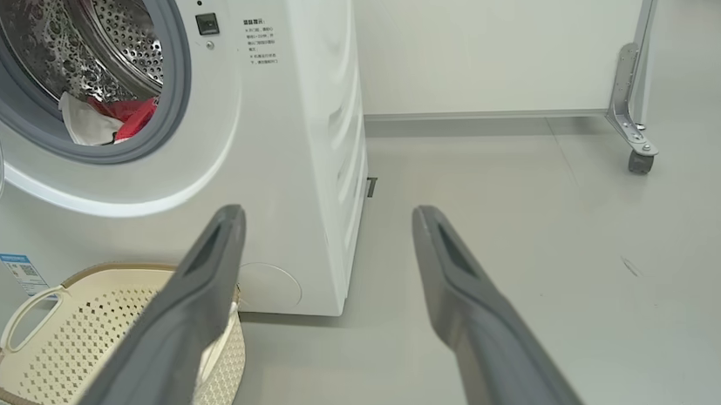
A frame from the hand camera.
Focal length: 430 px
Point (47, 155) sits 55.7 centimeters from the camera.
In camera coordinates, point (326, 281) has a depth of 62.5 centimeters.
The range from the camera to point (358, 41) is 100.9 centimeters.
